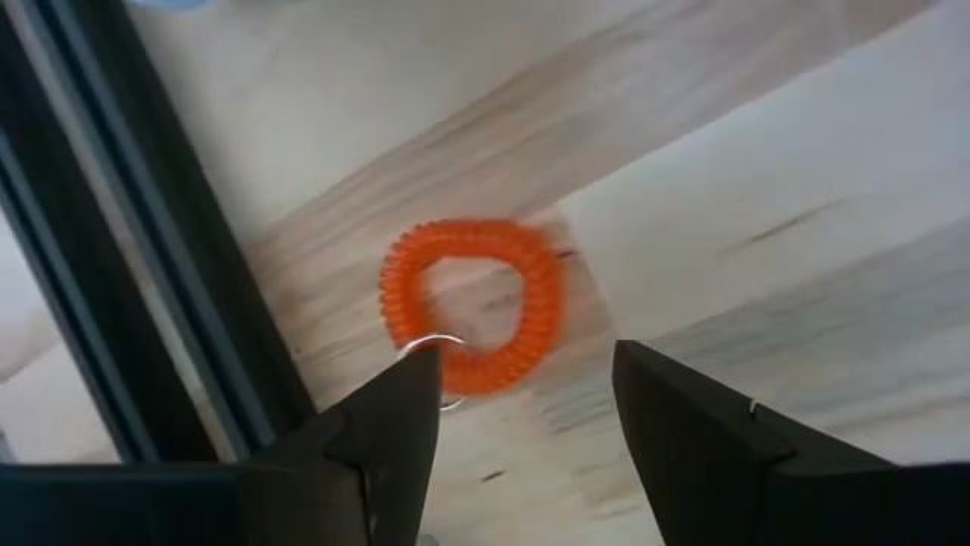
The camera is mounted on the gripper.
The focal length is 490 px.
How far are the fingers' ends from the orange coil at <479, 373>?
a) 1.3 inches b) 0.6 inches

a)

